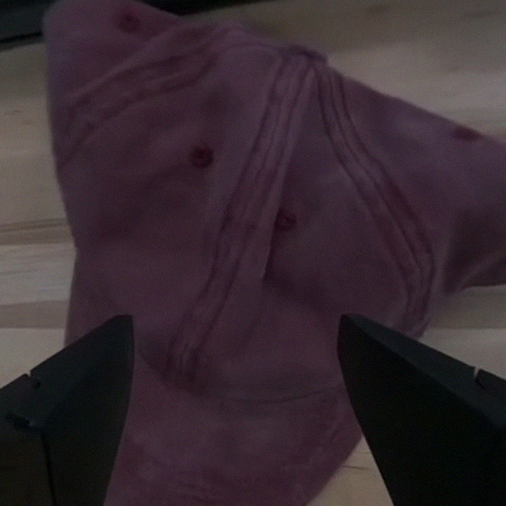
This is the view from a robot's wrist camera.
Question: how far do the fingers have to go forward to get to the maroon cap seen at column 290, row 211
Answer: 53mm

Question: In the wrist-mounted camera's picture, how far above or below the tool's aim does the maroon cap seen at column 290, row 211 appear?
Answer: Up 15mm

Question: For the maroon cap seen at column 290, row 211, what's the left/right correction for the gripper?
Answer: Right 19mm

